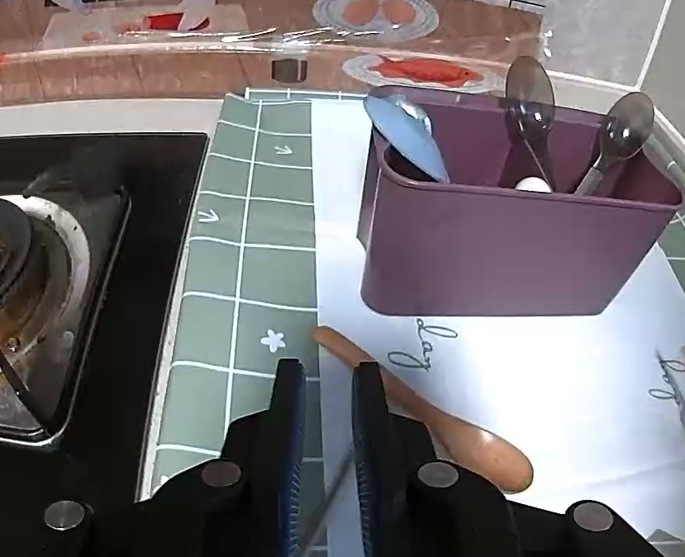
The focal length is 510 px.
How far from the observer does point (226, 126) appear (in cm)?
42.3

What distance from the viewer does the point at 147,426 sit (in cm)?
24.1

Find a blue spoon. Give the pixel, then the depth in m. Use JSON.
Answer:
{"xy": [406, 138], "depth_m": 0.251}

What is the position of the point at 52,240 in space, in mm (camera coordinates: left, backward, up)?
(201, -312, 24)

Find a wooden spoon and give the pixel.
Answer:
[430,417]

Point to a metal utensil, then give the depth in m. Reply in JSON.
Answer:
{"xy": [314, 525], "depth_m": 0.221}

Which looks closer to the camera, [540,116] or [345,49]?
[540,116]

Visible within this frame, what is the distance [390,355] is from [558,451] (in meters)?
0.114

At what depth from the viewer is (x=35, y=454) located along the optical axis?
217 mm

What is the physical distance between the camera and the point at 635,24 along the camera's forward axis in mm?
432

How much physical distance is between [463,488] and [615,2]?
1.750ft

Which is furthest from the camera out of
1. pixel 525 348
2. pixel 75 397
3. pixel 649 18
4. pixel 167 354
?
pixel 649 18

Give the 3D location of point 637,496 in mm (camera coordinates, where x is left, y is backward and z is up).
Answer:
(-170, -238, -128)

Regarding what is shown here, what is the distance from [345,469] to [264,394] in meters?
0.059

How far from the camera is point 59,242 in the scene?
0.311m

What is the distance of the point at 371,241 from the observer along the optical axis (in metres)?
0.282

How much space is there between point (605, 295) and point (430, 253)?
5.49 inches

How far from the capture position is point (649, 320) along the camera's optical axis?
1.086 feet

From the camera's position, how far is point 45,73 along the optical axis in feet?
1.384

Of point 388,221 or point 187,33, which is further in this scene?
point 187,33

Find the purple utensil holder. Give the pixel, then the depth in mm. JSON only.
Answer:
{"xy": [513, 245], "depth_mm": 267}
